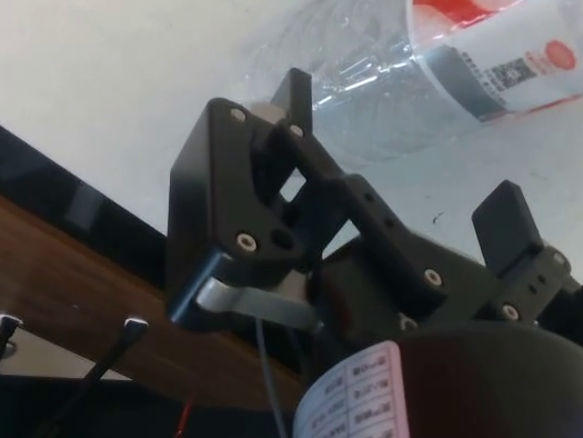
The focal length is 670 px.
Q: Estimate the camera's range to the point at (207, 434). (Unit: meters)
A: 1.254 m
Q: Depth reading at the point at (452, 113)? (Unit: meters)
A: 0.246 m
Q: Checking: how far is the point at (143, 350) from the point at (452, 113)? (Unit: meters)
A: 0.860 m
